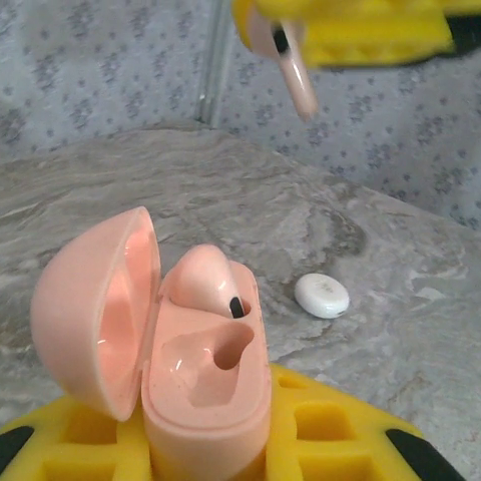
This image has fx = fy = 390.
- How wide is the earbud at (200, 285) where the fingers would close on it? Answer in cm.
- Roughly 1.3 centimetres.
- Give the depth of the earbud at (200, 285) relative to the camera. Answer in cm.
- Roughly 7.5 centimetres.
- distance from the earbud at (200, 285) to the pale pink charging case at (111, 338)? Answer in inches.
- Roughly 0.8 inches.
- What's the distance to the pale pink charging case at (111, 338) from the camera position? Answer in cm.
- Roughly 6.4 centimetres.
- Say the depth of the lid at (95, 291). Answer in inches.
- Roughly 2.2 inches.
